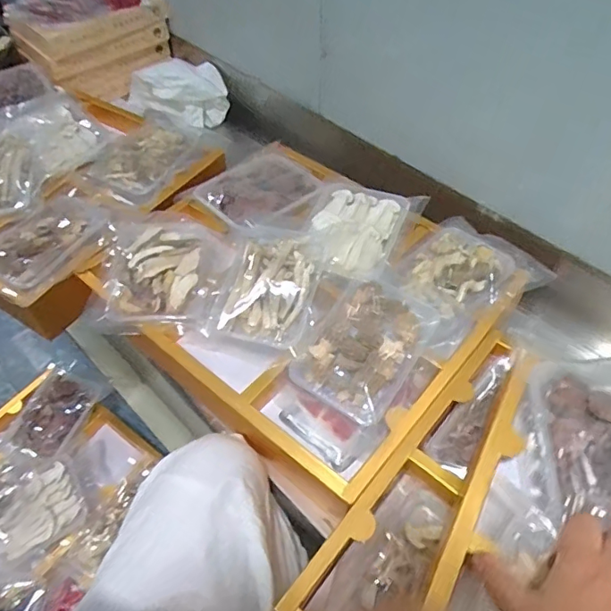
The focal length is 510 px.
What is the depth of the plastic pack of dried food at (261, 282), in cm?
61.4
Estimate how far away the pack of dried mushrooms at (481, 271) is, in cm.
65.4
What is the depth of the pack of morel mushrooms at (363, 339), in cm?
57.9
